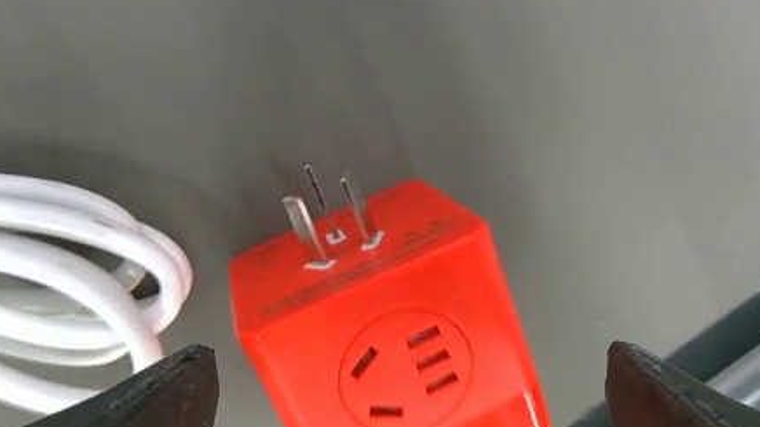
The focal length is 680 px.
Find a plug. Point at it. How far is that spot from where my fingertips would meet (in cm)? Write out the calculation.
Where the fingertips would meet: pixel (409, 360), depth ≈ 14.9 cm
Plug: pixel (396, 379), depth ≈ 15.1 cm
Forward = object depth − fingertip depth = 15.1 − 14.9 = 0.2 cm
Right of the fingertips ≈ -0.3 cm
Down from the fingertips ≈ 0.4 cm
Distance = √(forward² + right² + down²) = √(0.2² + (-0.3)² + 0.4²) = 0.5 cm
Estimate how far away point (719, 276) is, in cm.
24.5
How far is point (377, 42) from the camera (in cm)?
18.7
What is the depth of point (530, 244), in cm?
22.0
